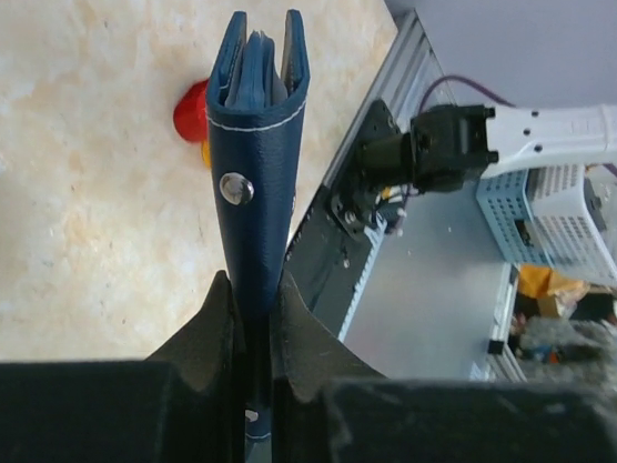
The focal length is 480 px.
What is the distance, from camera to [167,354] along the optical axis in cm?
8.1

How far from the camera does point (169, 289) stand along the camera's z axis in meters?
0.374

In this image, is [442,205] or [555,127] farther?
[442,205]

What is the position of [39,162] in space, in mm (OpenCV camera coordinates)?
(-178, -45, 297)

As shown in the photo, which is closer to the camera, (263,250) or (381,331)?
(263,250)

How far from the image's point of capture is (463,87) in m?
0.838

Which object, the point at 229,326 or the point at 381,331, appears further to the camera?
the point at 381,331

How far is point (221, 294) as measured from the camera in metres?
0.117

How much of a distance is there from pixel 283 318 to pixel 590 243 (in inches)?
34.60

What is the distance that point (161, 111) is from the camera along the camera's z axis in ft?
1.238

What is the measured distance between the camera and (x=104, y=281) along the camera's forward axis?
0.330 meters

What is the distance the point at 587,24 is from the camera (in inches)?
27.33

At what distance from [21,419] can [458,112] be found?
1.694 ft

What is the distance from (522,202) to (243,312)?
0.846 m

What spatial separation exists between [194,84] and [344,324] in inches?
12.17

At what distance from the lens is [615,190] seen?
1013mm

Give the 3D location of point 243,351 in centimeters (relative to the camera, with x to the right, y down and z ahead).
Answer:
(-1.2, 2.1, 8.4)

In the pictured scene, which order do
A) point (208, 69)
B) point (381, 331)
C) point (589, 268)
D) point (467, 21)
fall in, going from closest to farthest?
point (208, 69)
point (381, 331)
point (467, 21)
point (589, 268)

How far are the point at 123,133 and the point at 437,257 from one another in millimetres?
546

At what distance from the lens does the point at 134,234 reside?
1.153 feet

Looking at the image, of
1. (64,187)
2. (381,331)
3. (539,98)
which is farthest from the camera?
(539,98)

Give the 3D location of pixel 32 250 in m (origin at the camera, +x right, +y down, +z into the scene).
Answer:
(-0.178, 0.012, 0.291)

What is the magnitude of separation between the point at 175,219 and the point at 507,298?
79.8cm
